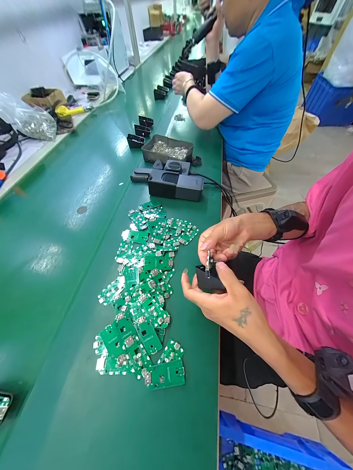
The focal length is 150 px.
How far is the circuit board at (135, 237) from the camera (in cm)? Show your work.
Endpoints: (121, 233), (148, 237)
Physical size ≈ 6.9 cm
Size in pixels = √((148 − 121)² + (237 − 233)²) = 27 px
Depth = focal length × physical size ÷ size in pixels = 150 × 6.9 ÷ 27 = 38.3 cm
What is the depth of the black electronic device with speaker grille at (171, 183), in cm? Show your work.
Endpoints: (131, 174), (204, 184)
Physical size ≈ 23.2 cm
Size in pixels = √((204 − 131)² + (184 − 174)²) = 74 px
Depth = focal length × physical size ÷ size in pixels = 150 × 23.2 ÷ 74 = 47.0 cm
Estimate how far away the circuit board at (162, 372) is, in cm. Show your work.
Endpoints: (144, 378), (184, 371)
Physical size ≈ 6.8 cm
Size in pixels = √((184 − 144)² + (378 − 371)²) = 41 px
Depth = focal length × physical size ÷ size in pixels = 150 × 6.8 ÷ 41 = 24.9 cm
